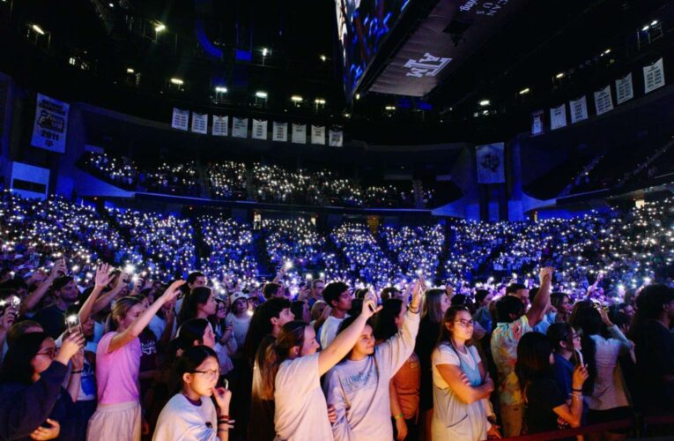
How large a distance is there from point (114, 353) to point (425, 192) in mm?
30370

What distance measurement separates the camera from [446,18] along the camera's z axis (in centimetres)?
748

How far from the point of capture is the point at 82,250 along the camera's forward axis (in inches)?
598

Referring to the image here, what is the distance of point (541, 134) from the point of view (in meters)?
26.2

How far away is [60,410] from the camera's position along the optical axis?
2.56 m

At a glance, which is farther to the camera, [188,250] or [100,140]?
[100,140]

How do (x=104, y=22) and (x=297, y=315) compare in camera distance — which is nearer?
(x=297, y=315)

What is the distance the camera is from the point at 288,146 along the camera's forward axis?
98.1 feet

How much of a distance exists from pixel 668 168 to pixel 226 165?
85.6ft

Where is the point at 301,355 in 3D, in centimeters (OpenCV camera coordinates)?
(-22, 85, 258)

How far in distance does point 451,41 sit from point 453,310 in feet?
22.7

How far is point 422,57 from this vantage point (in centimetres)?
867

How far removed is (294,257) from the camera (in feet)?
71.5

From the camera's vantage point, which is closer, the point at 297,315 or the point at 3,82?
the point at 297,315

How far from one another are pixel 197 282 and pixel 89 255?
39.8 ft

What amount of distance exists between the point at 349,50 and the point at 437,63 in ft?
6.43

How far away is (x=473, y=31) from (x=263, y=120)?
20.7m

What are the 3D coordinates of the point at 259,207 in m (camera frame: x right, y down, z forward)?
(-5.44, -0.90, 28.55)

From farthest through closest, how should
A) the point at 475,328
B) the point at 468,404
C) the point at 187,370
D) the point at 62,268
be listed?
the point at 62,268 > the point at 475,328 > the point at 468,404 > the point at 187,370

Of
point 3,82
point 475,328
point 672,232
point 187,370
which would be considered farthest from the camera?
point 3,82

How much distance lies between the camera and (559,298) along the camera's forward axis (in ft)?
17.8

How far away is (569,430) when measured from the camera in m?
2.67

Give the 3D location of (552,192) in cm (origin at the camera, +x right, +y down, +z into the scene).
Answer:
(1396, -180, 2634)
